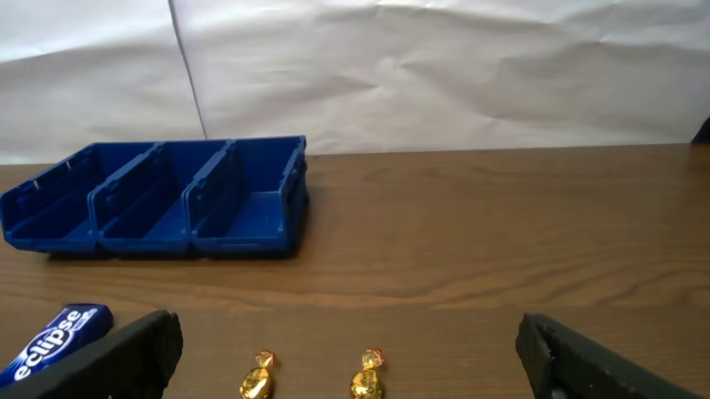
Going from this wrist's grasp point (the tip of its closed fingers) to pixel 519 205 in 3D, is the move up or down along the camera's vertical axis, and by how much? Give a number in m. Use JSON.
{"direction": "up", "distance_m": 0.027}

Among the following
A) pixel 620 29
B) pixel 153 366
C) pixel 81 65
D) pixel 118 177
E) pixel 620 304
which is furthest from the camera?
pixel 81 65

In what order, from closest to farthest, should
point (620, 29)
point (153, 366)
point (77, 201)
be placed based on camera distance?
1. point (153, 366)
2. point (77, 201)
3. point (620, 29)

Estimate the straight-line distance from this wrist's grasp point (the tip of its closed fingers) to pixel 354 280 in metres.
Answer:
0.260

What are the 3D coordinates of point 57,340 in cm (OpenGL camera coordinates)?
(-22.7, -10.6, -27.7)

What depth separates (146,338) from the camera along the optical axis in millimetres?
82

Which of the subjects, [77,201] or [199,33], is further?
[199,33]

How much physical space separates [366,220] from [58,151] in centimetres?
58.9

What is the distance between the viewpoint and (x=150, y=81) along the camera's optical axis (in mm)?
562

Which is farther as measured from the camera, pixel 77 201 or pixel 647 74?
pixel 647 74

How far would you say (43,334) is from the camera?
28.3cm

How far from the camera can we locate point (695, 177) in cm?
49.3

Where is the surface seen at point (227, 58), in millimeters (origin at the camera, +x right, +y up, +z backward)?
(-186, 216, -539)

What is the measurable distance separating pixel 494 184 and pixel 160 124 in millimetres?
536

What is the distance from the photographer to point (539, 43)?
20.28 inches

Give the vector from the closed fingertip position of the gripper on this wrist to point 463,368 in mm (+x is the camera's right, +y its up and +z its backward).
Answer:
(81, -92, -168)

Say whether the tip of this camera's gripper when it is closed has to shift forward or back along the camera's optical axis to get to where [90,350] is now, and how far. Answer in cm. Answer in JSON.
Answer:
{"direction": "back", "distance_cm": 2.9}

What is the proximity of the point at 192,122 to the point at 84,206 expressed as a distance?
206 millimetres

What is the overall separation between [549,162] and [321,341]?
0.454 metres

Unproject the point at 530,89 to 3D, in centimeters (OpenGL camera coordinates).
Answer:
(27.0, 17.3, -54.9)

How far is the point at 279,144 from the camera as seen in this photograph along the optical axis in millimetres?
477

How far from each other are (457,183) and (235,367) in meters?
0.370

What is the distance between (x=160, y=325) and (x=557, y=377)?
0.315ft

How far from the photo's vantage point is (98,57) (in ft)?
1.796

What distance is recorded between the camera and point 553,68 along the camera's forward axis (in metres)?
0.532

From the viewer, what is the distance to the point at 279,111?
0.579m

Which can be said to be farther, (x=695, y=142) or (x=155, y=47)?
(x=695, y=142)
